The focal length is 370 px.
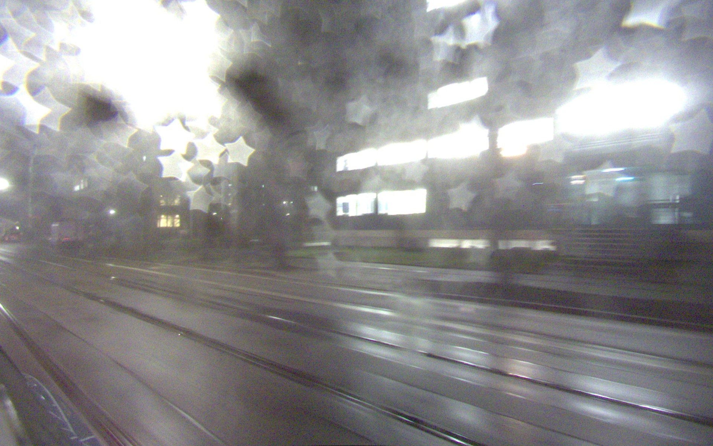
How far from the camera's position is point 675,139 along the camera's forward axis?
47.2 ft

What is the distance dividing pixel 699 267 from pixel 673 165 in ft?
19.9

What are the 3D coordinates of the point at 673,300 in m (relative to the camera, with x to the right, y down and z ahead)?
(5.68, 1.34, 6.52)

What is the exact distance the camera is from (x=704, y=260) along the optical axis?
12.5 metres

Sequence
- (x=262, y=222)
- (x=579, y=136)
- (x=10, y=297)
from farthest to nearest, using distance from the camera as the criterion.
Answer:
(x=262, y=222), (x=579, y=136), (x=10, y=297)

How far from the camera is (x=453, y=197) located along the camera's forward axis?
86.6 ft

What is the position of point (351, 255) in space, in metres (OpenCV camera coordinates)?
(0.00, 1.58, 17.79)

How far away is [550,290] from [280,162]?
9991 millimetres

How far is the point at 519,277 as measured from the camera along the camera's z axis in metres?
8.48

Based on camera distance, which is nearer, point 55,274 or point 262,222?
point 55,274

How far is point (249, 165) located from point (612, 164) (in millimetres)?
66531

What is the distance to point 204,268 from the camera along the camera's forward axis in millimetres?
14341

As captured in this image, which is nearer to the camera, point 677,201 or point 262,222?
point 677,201

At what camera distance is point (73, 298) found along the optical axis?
803cm

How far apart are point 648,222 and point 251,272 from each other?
15.8 m

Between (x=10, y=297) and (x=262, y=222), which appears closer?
(x=10, y=297)

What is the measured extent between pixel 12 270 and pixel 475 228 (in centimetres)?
2140

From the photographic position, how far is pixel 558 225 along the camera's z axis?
600 inches

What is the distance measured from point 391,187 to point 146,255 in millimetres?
15578

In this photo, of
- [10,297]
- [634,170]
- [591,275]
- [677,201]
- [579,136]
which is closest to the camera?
[10,297]

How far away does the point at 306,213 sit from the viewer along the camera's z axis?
3416cm

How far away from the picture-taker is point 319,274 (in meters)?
12.3

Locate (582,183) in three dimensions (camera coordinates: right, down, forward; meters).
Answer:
(10.37, -1.65, 16.58)
